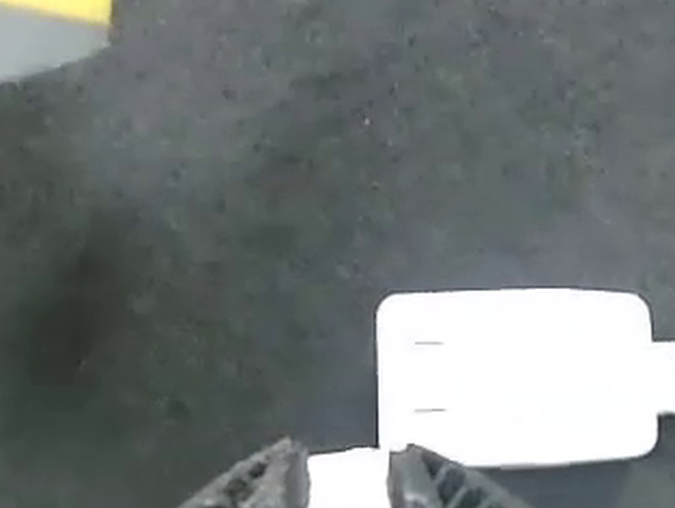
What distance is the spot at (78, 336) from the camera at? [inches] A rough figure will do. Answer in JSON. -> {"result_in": 8}
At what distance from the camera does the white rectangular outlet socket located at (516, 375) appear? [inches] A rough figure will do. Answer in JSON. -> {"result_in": 7}
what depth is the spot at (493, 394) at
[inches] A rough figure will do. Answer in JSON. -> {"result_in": 7}
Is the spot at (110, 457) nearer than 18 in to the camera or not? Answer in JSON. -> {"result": true}
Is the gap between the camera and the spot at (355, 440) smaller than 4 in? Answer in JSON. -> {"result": false}
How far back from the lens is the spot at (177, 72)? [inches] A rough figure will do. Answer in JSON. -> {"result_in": 8}
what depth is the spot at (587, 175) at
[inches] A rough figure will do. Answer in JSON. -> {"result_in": 8}
